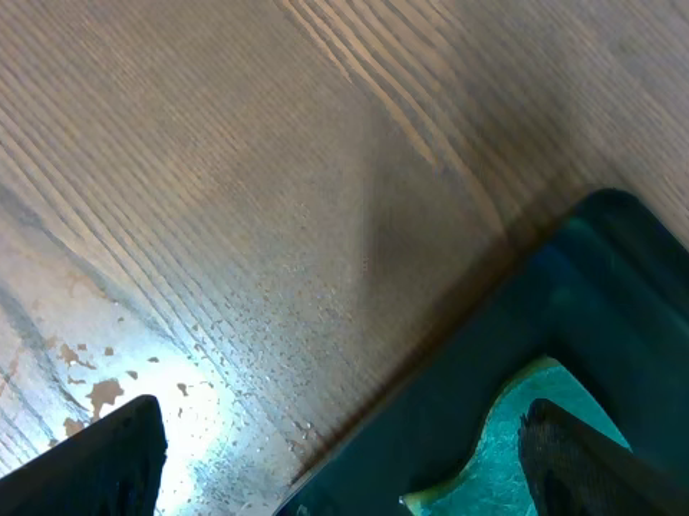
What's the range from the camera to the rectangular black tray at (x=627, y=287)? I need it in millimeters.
285 millimeters
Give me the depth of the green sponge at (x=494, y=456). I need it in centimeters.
24.9 centimeters
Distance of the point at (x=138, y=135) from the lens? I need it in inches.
10.8 inches
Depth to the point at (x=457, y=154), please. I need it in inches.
11.4 inches
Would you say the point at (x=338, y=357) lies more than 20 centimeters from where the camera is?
yes
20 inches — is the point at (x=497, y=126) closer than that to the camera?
yes
